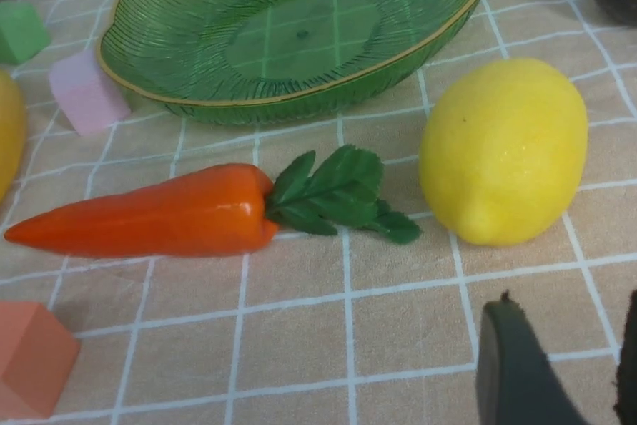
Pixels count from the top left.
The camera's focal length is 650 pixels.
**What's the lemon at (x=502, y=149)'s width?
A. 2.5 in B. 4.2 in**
A

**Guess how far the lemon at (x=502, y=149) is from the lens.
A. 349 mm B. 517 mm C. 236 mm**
C

